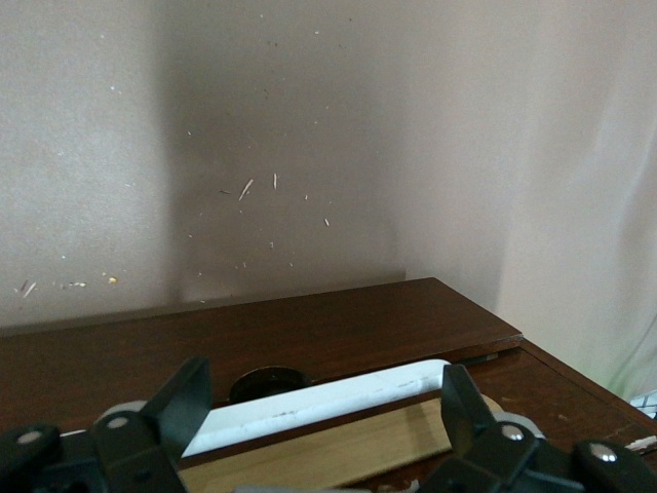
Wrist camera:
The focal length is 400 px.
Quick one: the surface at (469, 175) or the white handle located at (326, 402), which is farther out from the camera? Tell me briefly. Farther: the surface at (469, 175)
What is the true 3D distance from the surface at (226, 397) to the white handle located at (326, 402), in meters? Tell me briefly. That's roughly 0.060 m.
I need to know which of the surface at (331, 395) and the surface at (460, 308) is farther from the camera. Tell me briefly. It would be the surface at (460, 308).
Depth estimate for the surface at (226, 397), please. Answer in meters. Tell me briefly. Depth: 0.188 m.
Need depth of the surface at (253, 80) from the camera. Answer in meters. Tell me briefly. Close to 0.256 m.
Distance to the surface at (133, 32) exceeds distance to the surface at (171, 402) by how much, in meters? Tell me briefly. That's about 0.102 m.
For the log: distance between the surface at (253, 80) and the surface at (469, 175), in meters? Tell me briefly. approx 0.193 m
